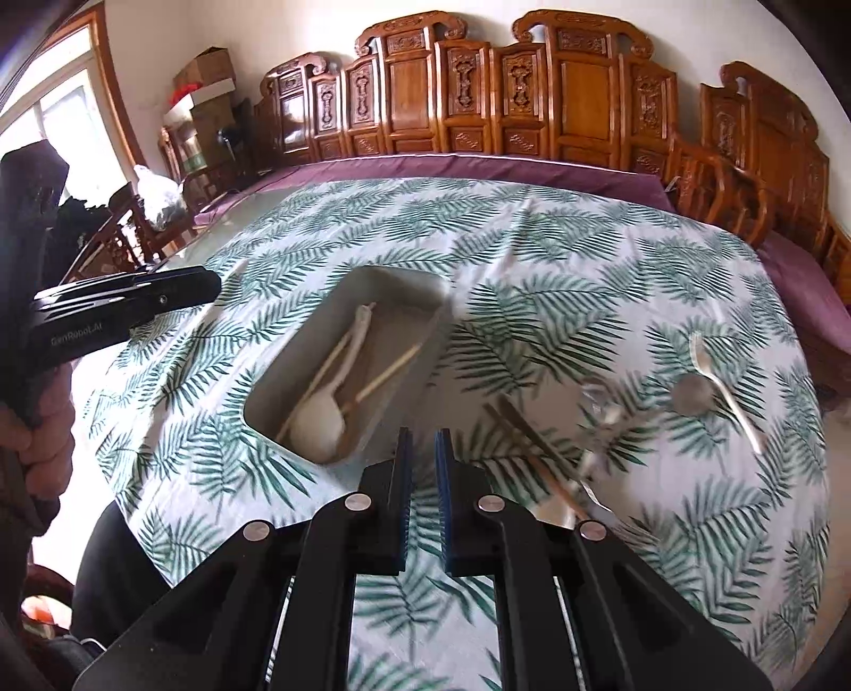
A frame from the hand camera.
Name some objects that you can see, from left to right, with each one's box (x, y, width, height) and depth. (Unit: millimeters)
wooden chair: [180, 161, 62, 54], 1284 mm
gray metal tray: [244, 266, 208, 200], 352 mm
white spoon: [289, 305, 83, 159], 265 mm
wooden chopstick: [484, 403, 106, 117], 249 mm

